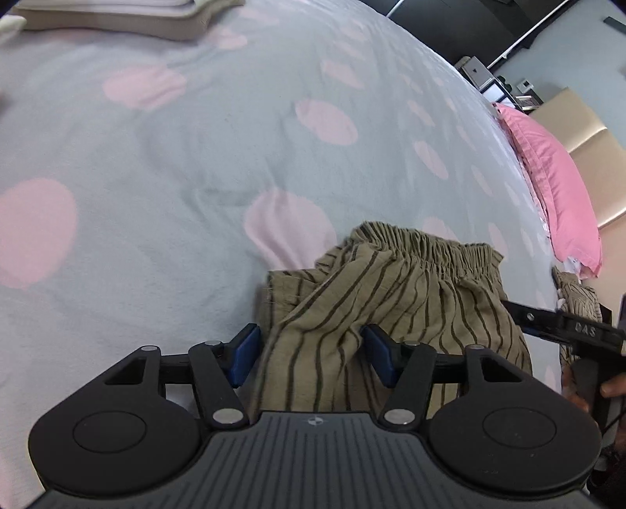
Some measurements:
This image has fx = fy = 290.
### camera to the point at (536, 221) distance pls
62.3 cm, roughly.

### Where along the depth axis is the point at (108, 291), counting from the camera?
I'd estimate 11.8 cm.

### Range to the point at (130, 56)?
Estimated at 17.2 cm.

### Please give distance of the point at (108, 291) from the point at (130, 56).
~21.6 cm

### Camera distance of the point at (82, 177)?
Maybe 12.6 cm.

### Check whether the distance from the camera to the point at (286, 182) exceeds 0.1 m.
Yes.

